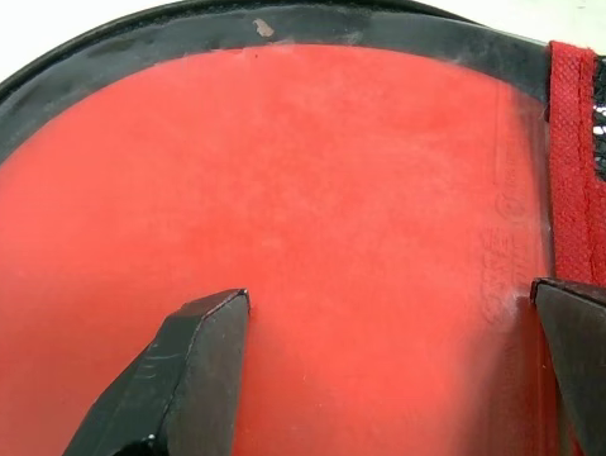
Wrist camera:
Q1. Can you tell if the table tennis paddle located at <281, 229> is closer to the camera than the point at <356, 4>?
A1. yes

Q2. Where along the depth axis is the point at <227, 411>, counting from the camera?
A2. 0.085 meters

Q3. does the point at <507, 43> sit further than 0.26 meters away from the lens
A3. no

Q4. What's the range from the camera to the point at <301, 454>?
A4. 0.095 meters

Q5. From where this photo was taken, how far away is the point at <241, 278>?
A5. 0.116 meters

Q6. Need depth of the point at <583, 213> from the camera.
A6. 0.111 meters

